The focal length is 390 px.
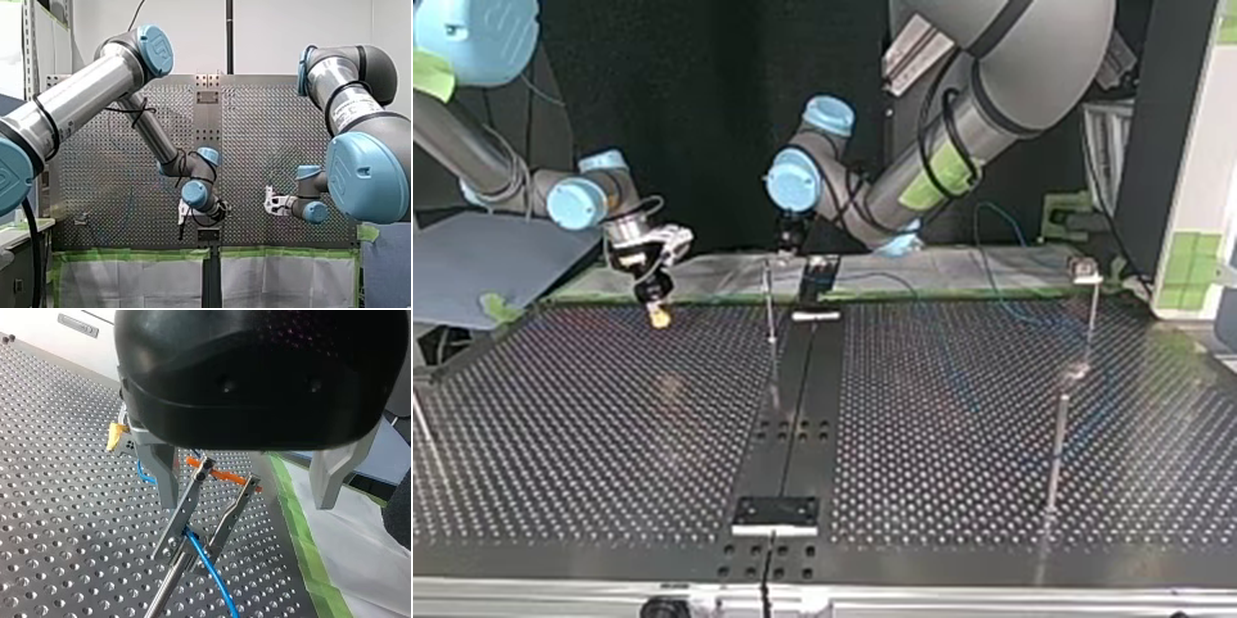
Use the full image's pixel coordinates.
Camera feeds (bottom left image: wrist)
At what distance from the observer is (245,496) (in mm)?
189

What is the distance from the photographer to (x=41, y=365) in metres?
0.686

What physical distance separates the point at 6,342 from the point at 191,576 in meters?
0.582

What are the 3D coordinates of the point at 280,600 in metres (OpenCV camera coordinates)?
(0.077, 0.141, 0.395)

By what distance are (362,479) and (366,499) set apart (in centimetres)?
9.3

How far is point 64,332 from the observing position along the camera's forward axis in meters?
1.032

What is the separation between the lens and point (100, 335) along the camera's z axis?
1.136 m

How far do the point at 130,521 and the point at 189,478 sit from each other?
6.39 inches

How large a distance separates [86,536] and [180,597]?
101mm

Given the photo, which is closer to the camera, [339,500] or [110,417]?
[110,417]

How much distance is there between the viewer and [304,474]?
0.821 meters

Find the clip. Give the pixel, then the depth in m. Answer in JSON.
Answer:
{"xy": [184, 505], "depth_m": 0.188}

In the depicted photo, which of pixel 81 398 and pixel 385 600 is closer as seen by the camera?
pixel 385 600

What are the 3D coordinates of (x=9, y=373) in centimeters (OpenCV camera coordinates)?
(-29.1, -13.5, 59.9)

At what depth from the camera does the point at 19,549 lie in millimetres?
310

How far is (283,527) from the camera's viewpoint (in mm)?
543

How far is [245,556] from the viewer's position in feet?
1.432

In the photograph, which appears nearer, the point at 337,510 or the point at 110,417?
the point at 110,417
